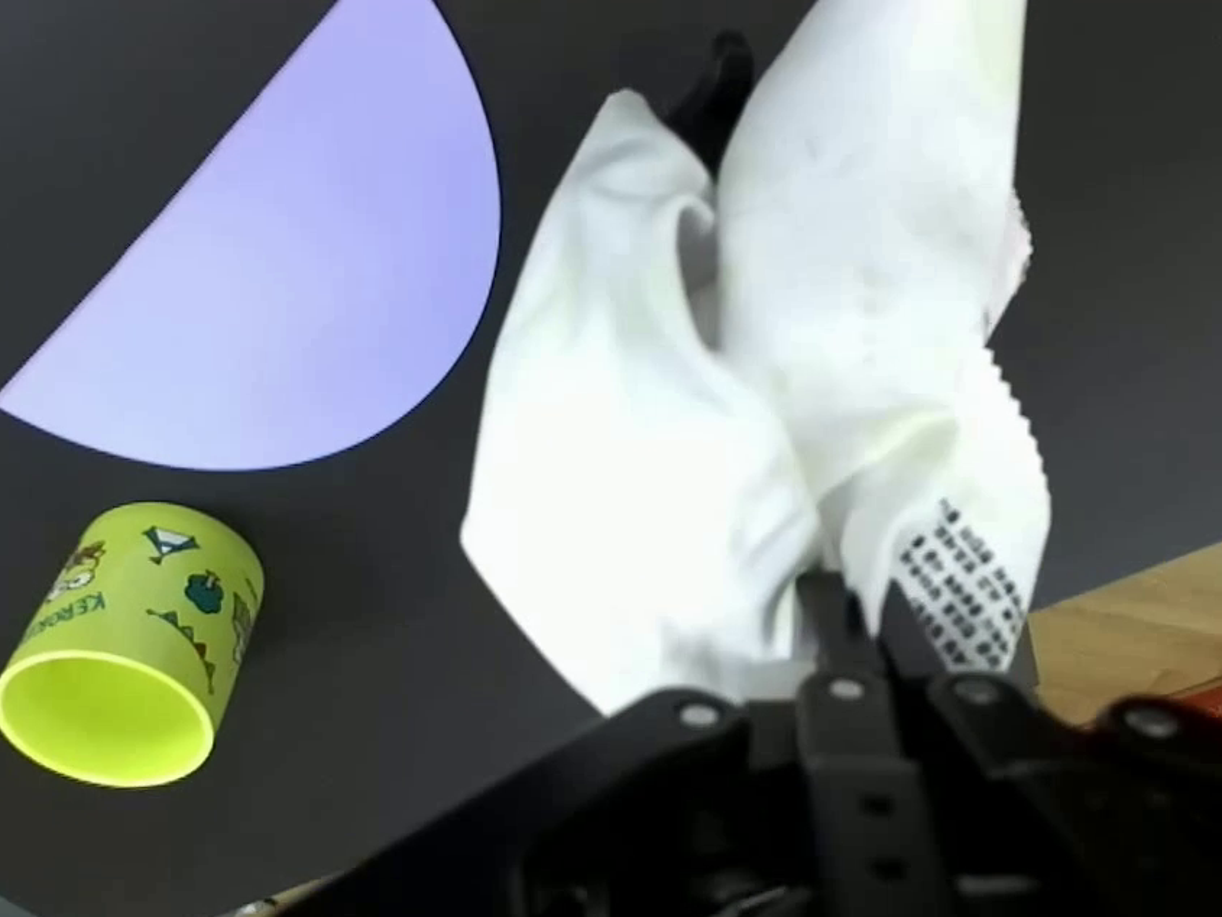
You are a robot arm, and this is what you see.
Could you figure out which of the white cloth and the cup is farther away? Format: JSON
Answer: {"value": "cup"}
Please tell me how long the cup is. [meters] Round it. Format: JSON
Answer: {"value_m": 0.13}
